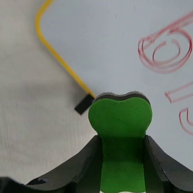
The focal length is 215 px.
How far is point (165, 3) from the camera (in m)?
0.214
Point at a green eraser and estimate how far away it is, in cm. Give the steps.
Position in the image: (120, 139)
Opposite edges: (120, 96), (122, 191)
Span in the image = sqrt((122 - 120)^2 + (191 - 96)^2) = 95 px
Real span ≈ 6.5 cm
Distance = focal length * real span / span in the image = 215 * 6.5 / 95 = 14.7 cm
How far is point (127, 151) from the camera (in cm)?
13.8
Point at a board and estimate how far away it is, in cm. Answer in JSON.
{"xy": [113, 29], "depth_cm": 23.2}
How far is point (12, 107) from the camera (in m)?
0.266
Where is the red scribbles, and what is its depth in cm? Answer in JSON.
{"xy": [167, 48], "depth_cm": 23.1}
